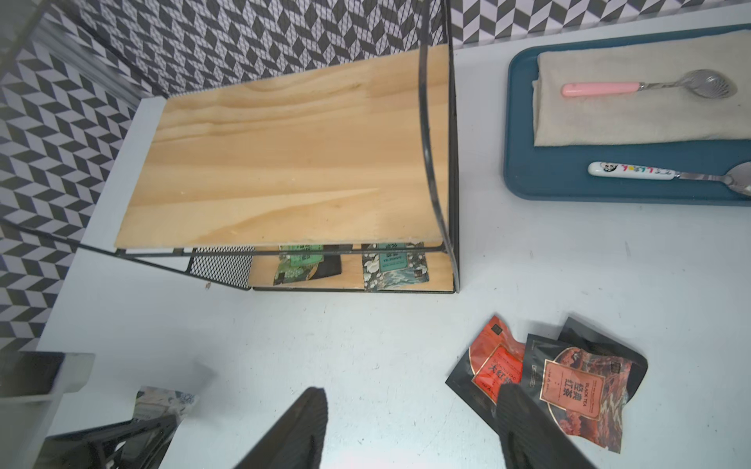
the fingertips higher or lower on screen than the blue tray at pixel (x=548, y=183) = lower
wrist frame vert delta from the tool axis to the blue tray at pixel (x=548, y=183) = up: 6 millimeters
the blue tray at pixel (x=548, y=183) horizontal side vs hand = right
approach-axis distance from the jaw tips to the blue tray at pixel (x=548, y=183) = 260 millimeters
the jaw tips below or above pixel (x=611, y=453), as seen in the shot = above
